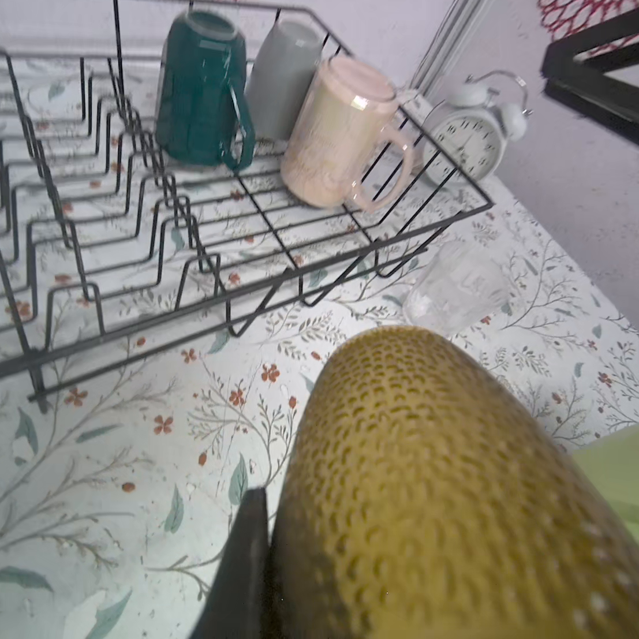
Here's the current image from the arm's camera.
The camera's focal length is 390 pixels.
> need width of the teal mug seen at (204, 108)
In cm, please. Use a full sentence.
The width of the teal mug seen at (204, 108) is 7.8 centimeters.
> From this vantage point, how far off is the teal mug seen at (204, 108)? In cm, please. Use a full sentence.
The camera sees the teal mug seen at (204, 108) at a depth of 35.0 centimeters.
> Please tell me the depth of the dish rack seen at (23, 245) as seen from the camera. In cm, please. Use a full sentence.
The dish rack seen at (23, 245) lies at roughly 30.4 centimeters from the camera.
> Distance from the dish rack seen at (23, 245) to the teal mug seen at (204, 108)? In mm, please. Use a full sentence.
The real-world distance between the teal mug seen at (204, 108) and the dish rack seen at (23, 245) is approximately 184 millimeters.
